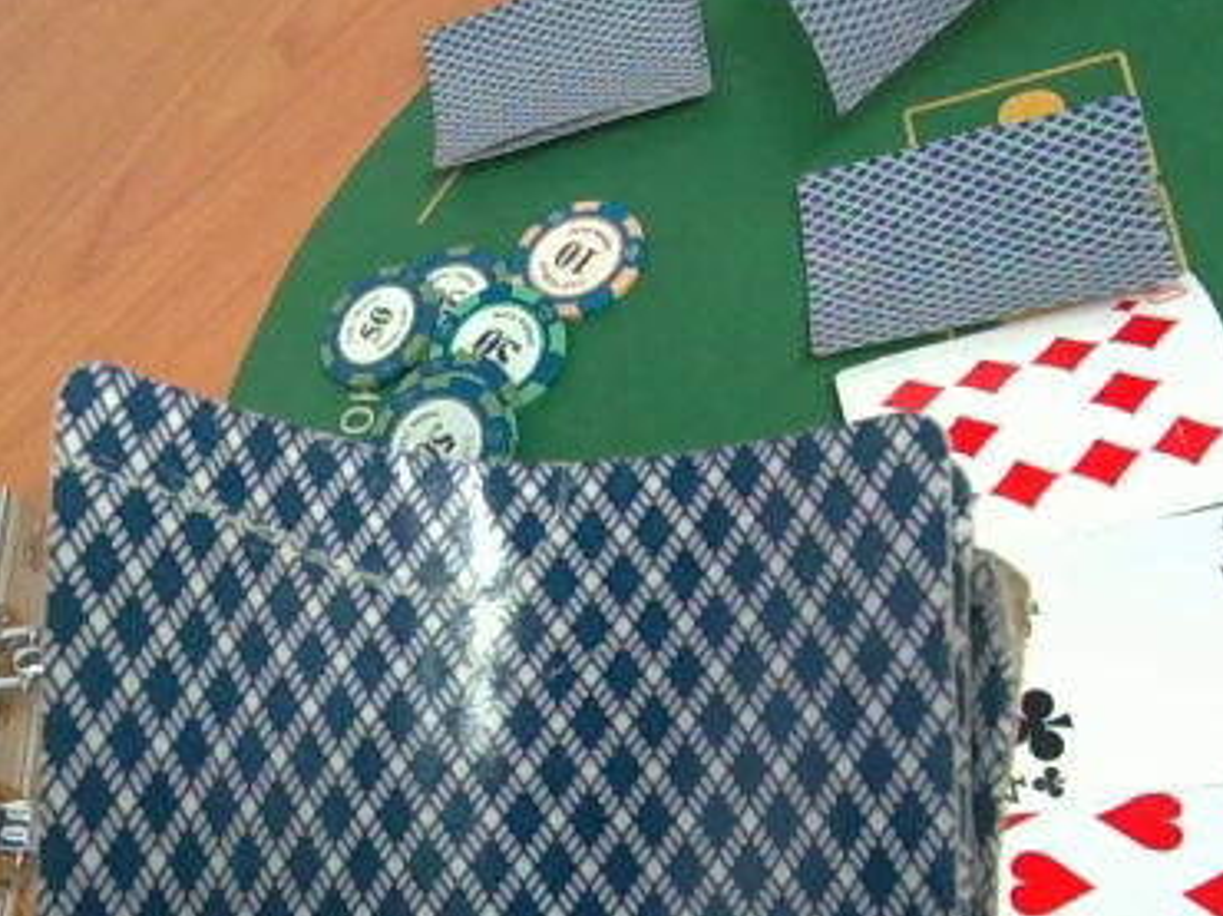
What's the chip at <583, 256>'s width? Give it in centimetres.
3.4
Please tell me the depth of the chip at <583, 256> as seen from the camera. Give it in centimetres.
36.6
